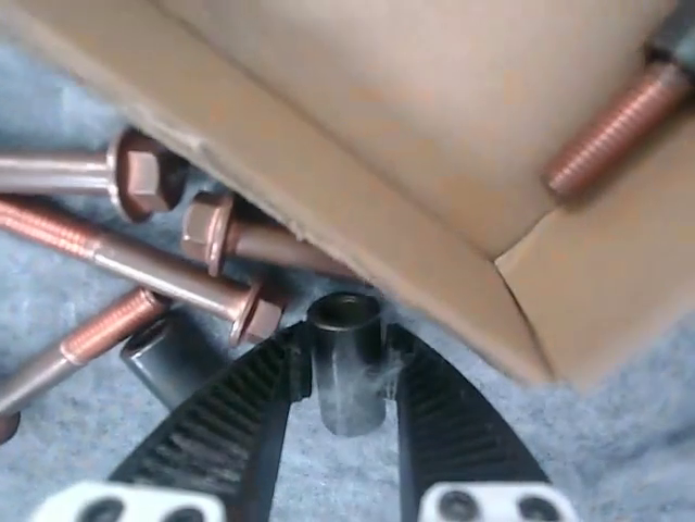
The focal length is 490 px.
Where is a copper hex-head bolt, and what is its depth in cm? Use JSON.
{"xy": [138, 173], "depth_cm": 10.2}
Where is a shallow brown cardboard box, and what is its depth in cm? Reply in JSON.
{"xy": [394, 127], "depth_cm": 11.1}
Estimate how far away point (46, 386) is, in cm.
13.4
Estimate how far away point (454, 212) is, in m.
0.118
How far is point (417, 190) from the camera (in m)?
0.116
